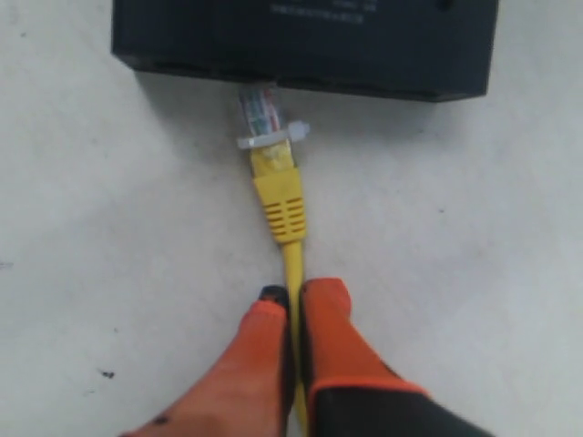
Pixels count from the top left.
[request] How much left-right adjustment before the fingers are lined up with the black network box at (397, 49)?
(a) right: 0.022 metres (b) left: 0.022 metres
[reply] a
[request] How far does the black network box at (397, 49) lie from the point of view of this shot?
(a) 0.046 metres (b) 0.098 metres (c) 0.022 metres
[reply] b
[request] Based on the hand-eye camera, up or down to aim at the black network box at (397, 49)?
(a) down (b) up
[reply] b
